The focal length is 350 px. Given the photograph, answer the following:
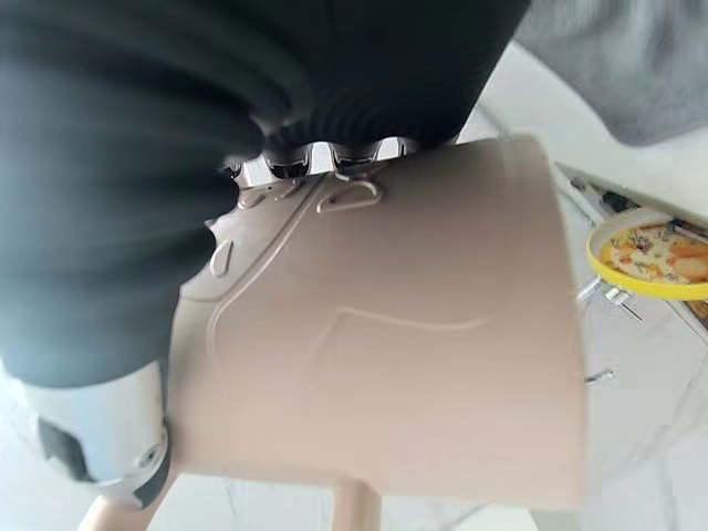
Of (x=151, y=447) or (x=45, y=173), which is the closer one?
(x=45, y=173)

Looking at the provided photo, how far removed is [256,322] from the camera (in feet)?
0.280

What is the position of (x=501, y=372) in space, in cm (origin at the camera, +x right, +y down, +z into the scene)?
(3.3, 1.8, 7.0)

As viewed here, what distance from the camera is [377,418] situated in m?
0.076

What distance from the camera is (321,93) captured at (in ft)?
0.230

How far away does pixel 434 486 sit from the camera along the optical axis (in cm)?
7.9

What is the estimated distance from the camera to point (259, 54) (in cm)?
5.1

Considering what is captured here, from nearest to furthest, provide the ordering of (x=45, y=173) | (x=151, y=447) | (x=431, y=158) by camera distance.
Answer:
(x=45, y=173)
(x=151, y=447)
(x=431, y=158)

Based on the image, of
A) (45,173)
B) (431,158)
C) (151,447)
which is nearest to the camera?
(45,173)

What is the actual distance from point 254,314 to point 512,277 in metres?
0.060

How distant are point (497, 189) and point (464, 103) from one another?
0.074 ft

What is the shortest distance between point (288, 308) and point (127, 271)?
0.124ft

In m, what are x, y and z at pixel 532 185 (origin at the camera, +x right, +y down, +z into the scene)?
(0.049, -0.025, 0.088)

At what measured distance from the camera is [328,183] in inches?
4.15

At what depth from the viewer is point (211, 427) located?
0.083 metres

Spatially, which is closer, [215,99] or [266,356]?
[215,99]

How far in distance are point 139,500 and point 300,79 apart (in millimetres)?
93

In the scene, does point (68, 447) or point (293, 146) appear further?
point (293, 146)

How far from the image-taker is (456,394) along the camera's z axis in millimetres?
71

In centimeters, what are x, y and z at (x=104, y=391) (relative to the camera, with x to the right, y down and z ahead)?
(-4.0, 1.9, 6.0)

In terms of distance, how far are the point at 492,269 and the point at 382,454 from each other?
0.159 feet

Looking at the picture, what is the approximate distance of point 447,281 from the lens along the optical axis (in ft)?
0.257

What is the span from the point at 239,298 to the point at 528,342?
2.63 inches
